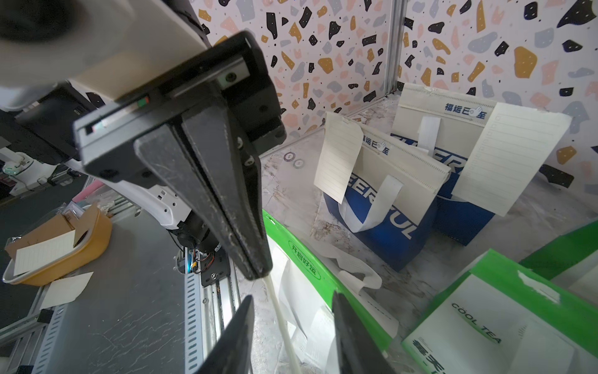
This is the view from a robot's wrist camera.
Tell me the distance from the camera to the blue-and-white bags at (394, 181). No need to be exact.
29 cm

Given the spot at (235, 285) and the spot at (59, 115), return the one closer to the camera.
The spot at (59, 115)

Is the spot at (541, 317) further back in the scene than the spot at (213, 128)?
Yes

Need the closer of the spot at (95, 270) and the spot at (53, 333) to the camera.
The spot at (53, 333)

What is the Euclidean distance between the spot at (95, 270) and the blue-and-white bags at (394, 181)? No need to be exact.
82 cm

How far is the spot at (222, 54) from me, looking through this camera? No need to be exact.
10 cm

